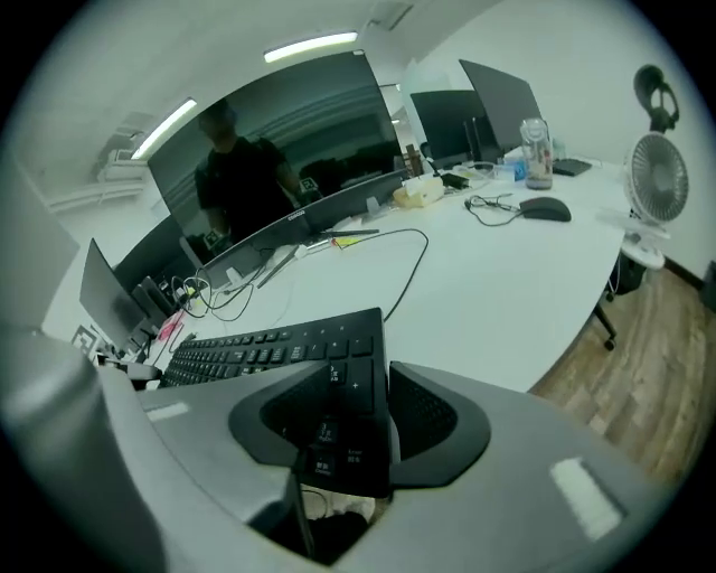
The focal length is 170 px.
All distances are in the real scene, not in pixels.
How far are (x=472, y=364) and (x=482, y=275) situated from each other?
12.0 cm

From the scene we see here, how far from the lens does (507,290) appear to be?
6.32 inches

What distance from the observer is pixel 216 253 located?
38.4 cm

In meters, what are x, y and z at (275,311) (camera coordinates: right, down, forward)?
(-0.162, 0.059, 0.307)

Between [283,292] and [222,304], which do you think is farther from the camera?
[222,304]

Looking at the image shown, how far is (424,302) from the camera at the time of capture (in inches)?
7.95

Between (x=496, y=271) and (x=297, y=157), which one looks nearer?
(x=496, y=271)

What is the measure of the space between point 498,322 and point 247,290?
21.74 inches

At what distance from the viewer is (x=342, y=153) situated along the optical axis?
0.34 m

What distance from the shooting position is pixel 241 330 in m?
0.31

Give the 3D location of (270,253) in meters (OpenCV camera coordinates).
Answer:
(-0.299, -0.094, 0.528)

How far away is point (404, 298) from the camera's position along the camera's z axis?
0.723ft

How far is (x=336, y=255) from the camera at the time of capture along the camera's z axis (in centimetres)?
38.9

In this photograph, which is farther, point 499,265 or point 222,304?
point 222,304

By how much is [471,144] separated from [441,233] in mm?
640

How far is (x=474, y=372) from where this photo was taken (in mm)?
120

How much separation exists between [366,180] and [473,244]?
296mm
